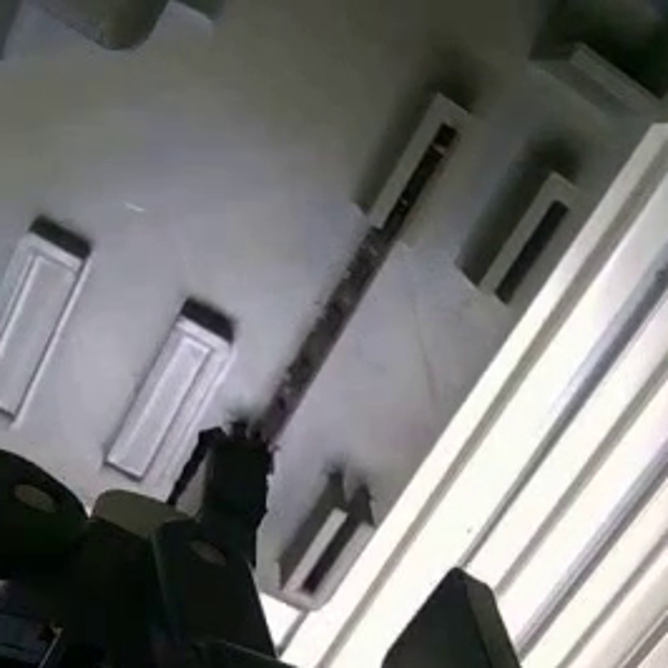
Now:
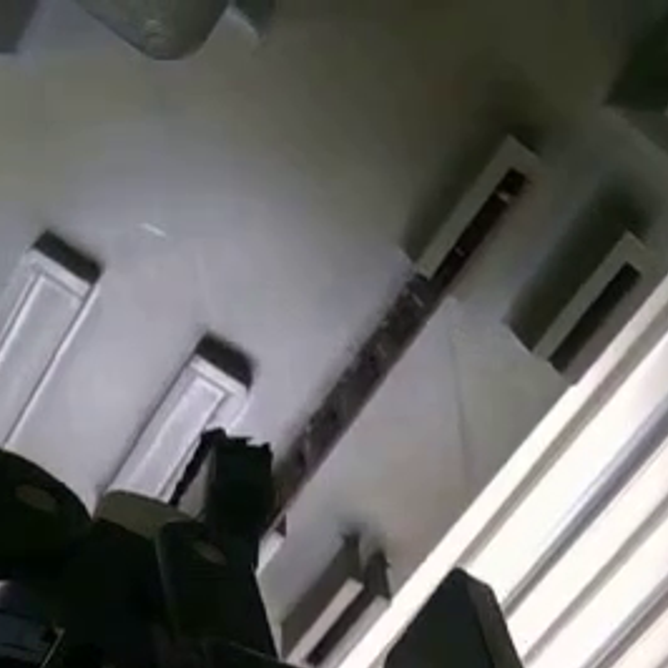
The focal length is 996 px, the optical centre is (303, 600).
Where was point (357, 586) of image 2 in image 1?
[343, 514]
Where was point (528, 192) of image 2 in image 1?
[459, 143]
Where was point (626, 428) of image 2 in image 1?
[578, 353]
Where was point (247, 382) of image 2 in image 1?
[229, 338]
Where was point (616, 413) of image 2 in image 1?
[567, 340]
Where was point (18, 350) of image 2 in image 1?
[24, 324]
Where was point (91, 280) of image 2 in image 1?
[83, 256]
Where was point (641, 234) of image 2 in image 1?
[569, 173]
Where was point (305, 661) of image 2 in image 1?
[300, 590]
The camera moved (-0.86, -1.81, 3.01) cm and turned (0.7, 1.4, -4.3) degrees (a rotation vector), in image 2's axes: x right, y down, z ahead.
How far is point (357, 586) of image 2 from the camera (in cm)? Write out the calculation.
In image 1: (343, 514)
Lens distortion: small
Without the rotation = (343, 514) rotated by (-0.7, -1.4, 4.3) degrees = (325, 529)
Shift in y = 529 - 586 = -57 px
Pixels from centre = 529 - 600 = -71 px
Depth = (focal length * move down - pixels from centre * move ahead) / shift = (996 * (-1.81) - (-71) * 3.01) / (-57) = (-1802.76 - (-213.71)) / (-57) = -1589.05 / (-57) = 27.9 cm
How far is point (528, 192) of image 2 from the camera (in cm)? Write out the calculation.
In image 1: (459, 143)
Lens distortion: small
Without the rotation = (459, 143) rotated by (-0.7, -1.4, 4.3) degrees = (466, 171)
Shift in x = 466 - 528 = -62 px
Pixels from centre = 466 - 303 = 163 px
Depth = (focal length * move right - pixels from centre * move ahead) / shift = (996 * (-0.86) - 163 * 3.01) / (-62) = (-856.56 - 490.63) / (-62) = -1347.19 / (-62) = 21.7 cm
